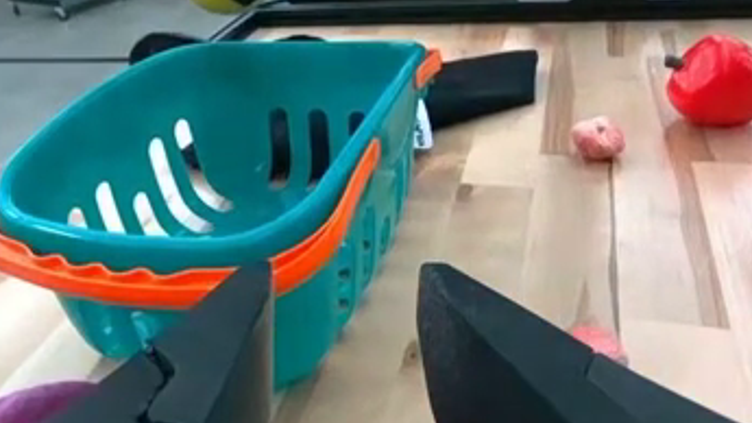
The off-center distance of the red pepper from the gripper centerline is 269 millimetres to the right.
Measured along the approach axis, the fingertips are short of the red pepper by 340 millimetres.
